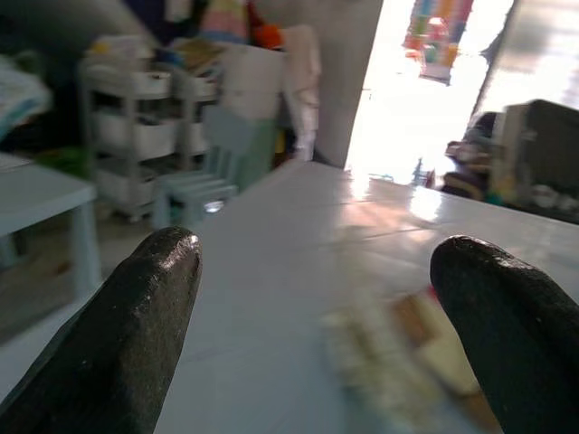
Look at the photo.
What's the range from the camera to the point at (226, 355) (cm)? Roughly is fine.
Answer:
27 centimeters
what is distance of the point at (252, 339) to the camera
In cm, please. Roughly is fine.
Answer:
29 centimeters
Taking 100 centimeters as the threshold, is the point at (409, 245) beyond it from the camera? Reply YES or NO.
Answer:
NO
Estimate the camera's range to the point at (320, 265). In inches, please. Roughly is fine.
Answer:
17 inches
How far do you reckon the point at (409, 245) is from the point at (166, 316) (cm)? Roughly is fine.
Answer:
48 centimeters
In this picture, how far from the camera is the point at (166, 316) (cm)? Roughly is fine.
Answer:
7 centimeters
